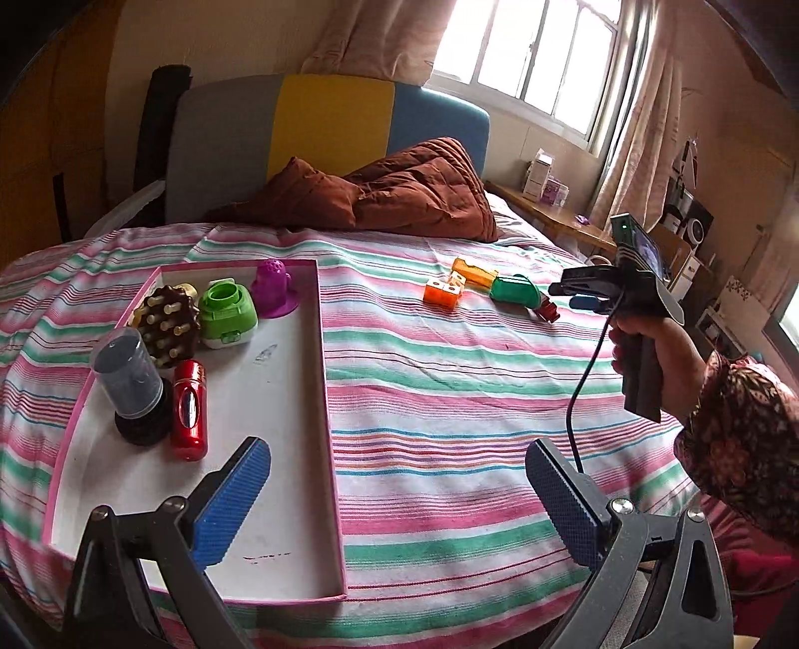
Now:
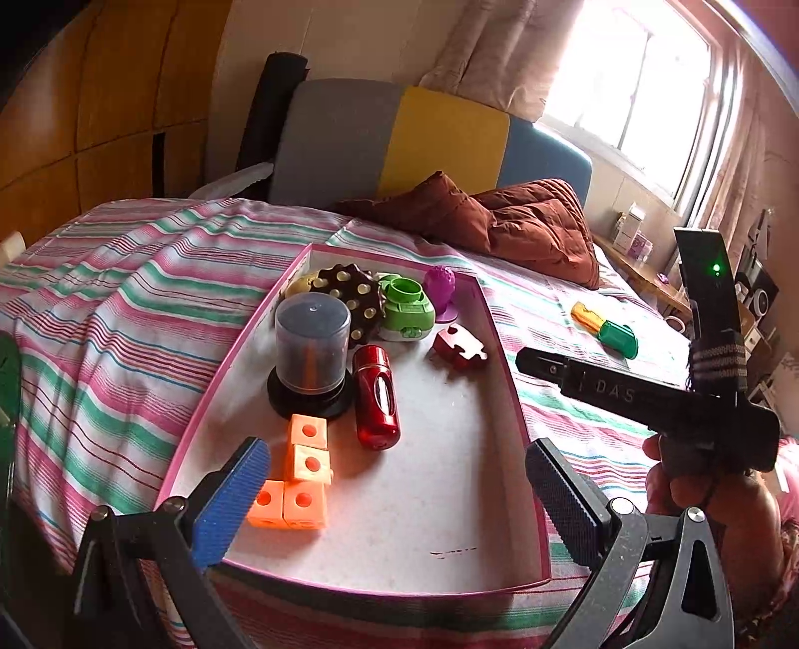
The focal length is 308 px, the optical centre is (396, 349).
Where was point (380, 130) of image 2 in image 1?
[261, 124]
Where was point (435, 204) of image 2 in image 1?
[287, 192]
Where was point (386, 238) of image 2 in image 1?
[246, 238]
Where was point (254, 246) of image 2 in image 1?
[125, 278]
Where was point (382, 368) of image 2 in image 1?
[192, 382]
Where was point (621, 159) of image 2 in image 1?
[524, 108]
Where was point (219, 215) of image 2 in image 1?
[101, 252]
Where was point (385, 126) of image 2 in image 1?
[266, 119]
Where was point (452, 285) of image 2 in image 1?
[283, 276]
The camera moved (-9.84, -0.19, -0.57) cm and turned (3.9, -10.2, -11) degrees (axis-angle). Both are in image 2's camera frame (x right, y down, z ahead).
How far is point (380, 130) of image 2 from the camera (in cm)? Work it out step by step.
Match in image 1: (261, 124)
Lens distortion: too large to triangulate
Depth by eye ≈ 80.5 cm
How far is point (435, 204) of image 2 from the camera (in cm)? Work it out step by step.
Match in image 1: (287, 192)
Lens distortion: too large to triangulate
Depth by eye ≈ 42.9 cm
